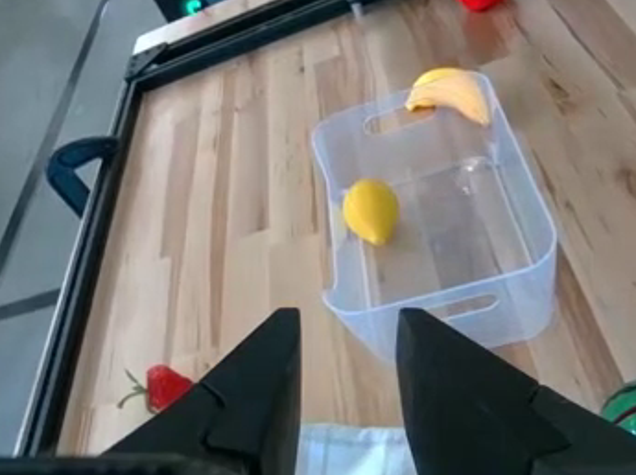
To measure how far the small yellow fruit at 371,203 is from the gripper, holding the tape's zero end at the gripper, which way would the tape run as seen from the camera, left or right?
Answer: Right.
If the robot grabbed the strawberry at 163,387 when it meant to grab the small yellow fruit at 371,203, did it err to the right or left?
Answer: Left.
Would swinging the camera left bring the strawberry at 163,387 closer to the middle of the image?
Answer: Yes.
